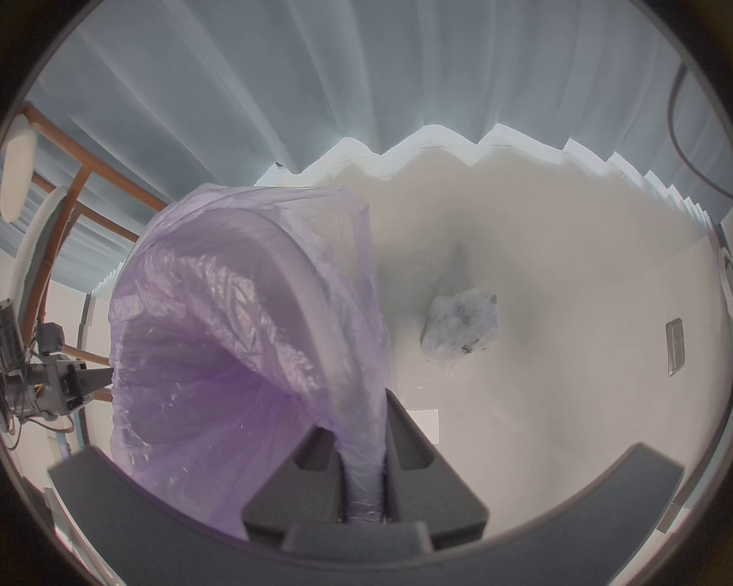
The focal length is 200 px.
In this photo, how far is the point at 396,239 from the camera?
1.099 feet

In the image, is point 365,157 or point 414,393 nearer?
point 414,393

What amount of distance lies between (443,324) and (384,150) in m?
0.36

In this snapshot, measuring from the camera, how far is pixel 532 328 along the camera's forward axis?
23.8 centimetres

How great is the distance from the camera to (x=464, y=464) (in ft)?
0.67

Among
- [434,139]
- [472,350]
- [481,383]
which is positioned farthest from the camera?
[434,139]

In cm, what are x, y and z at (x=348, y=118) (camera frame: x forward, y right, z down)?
(33.6, -3.7, -36.6)

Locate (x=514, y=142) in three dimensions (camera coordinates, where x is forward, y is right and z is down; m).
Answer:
(0.345, 0.367, -0.372)

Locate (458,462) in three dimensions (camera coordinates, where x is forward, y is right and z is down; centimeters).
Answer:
(20.9, 12.8, 23.5)

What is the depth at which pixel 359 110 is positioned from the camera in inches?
11.43

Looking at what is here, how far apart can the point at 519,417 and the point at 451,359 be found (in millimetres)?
151

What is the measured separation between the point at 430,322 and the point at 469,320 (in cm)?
6.3

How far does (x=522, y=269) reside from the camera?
0.876 feet

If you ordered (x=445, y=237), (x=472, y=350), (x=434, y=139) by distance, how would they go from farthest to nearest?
(x=434, y=139) > (x=445, y=237) > (x=472, y=350)

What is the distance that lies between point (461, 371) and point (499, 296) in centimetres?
12.4

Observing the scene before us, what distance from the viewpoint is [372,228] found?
1.166 feet

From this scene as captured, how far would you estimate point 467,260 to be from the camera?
0.966 feet

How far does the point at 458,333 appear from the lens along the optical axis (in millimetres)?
210

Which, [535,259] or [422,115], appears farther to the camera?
[422,115]

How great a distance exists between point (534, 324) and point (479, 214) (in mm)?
206

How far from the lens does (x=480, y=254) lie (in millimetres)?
292

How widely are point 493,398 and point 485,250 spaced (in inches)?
8.90

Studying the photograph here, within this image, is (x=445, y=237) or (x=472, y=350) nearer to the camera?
(x=472, y=350)
